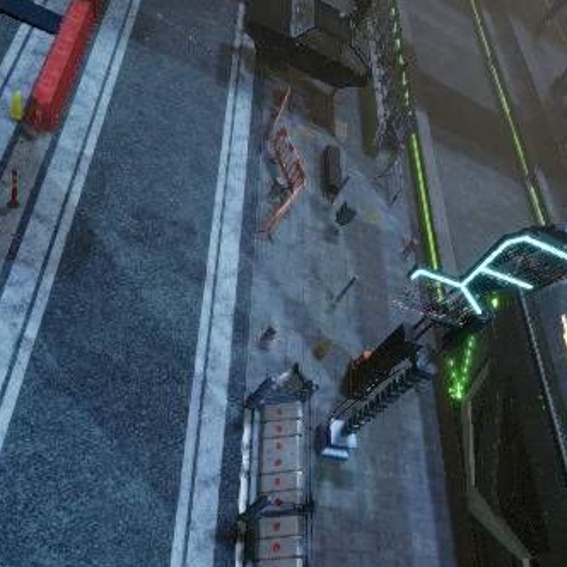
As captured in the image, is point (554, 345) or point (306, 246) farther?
point (306, 246)

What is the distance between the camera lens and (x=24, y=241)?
11.7 m

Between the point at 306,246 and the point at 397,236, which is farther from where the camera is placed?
the point at 397,236

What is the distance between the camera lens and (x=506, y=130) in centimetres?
2779

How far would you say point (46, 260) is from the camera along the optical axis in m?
11.6

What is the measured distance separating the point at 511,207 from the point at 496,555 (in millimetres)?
17001

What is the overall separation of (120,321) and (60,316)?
1.03 metres

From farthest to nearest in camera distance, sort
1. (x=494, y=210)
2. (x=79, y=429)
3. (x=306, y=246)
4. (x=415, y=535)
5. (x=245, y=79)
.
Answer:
(x=494, y=210), (x=245, y=79), (x=306, y=246), (x=415, y=535), (x=79, y=429)

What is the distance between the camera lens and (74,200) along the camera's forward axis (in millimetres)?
12728

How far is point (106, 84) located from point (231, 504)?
36.1 ft

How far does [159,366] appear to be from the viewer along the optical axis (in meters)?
11.0

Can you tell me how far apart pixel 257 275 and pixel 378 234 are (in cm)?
470

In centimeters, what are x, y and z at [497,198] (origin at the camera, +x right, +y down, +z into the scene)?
(931, -356, 2330)

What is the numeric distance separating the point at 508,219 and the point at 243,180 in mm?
12776

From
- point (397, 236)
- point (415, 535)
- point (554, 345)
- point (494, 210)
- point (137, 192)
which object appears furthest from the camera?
point (494, 210)

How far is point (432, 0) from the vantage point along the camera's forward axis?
3343 centimetres

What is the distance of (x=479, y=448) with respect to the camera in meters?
11.5

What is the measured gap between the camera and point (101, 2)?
17.1 m

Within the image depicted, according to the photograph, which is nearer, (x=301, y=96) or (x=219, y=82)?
(x=219, y=82)

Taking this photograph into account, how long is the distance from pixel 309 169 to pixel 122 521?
11.3 metres

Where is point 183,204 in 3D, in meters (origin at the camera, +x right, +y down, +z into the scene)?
(-2.26, -1.76, 13.96)

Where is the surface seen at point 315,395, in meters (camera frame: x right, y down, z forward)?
(0.74, 2.54, 11.99)

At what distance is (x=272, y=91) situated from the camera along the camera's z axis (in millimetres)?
18495
